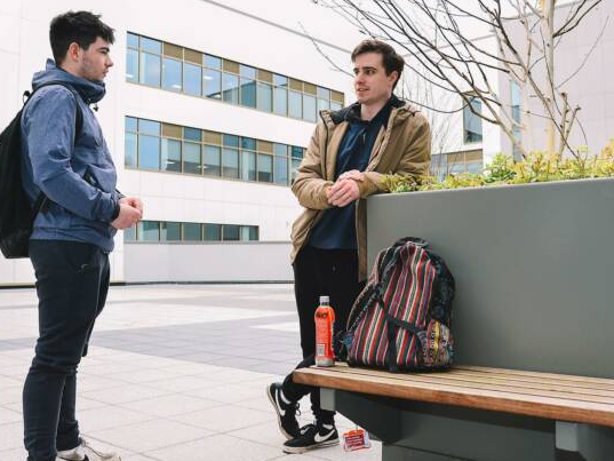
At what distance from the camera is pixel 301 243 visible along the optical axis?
3.65 m

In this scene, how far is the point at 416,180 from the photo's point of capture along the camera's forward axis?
11.5 feet

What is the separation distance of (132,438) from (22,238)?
5.38 ft

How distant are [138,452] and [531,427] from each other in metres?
2.03

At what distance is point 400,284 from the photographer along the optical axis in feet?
9.53

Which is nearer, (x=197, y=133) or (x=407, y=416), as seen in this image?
(x=407, y=416)

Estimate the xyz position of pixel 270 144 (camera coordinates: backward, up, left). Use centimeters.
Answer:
(-3154, 391, 167)

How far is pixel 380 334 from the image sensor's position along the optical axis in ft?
9.41

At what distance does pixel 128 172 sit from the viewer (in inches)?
1012

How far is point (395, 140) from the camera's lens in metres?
3.58

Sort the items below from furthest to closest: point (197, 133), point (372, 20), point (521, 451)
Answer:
point (197, 133) → point (372, 20) → point (521, 451)

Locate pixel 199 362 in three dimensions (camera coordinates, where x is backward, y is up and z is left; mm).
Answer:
(-6864, -1301, 1066)

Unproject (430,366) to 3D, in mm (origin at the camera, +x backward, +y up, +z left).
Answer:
(-2792, -542, -491)

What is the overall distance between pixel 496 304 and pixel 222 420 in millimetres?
2195

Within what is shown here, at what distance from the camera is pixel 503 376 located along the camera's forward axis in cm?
271

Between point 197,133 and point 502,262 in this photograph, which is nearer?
point 502,262

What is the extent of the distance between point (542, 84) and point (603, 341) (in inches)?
944

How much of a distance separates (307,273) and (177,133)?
24792mm

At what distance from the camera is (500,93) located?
29.7m

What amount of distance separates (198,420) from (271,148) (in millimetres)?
27625

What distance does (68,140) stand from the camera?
110 inches

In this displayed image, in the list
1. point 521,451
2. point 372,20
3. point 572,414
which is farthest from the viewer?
point 372,20

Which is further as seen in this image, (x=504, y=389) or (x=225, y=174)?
(x=225, y=174)
